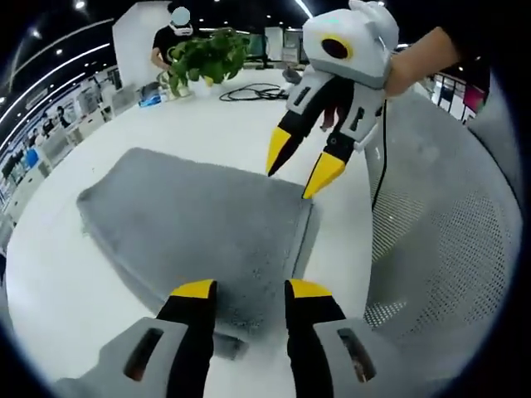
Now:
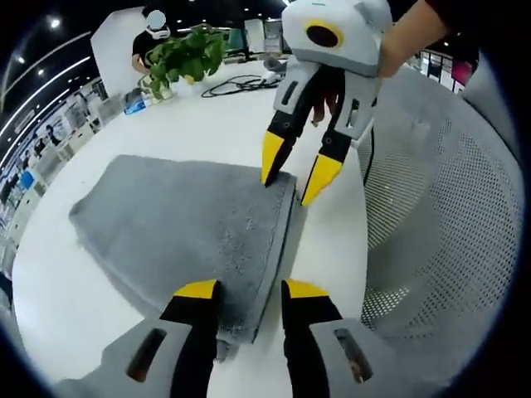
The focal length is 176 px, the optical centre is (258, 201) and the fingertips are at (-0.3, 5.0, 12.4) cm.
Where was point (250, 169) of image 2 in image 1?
[264, 177]
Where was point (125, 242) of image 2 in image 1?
[135, 236]
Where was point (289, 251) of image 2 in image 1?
[303, 259]
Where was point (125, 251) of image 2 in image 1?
[135, 245]
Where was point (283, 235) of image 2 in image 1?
[299, 244]
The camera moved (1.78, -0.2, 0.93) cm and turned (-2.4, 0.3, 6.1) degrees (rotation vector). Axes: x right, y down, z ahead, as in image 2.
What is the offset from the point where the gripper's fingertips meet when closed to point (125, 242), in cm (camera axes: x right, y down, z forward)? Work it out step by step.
Match in image 1: (135, 236)
Lens distortion: too large to triangulate
Estimated depth ~ 14.8 cm
Right of the camera ~ -14.5 cm
Down from the camera ~ 4.5 cm
From the fingertips = (right, down, depth) - fingertips = (-14.5, 4.5, 14.8) - (-0.3, 5.0, 12.4) = (-14.2, -0.5, 2.4) cm
Would closing now pinch that exact spot? no
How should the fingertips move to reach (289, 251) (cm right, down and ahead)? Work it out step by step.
Match in image 1: (303, 259)
Lens distortion: too large to triangulate
Estimated depth ~ 15.2 cm
Right of the camera ~ 2.8 cm
Down from the camera ~ 4.5 cm
From the fingertips = (right, down, depth) - fingertips = (2.8, 4.5, 15.2) - (-0.3, 5.0, 12.4) = (3.1, -0.5, 2.8) cm
Would closing now pinch that exact spot? no
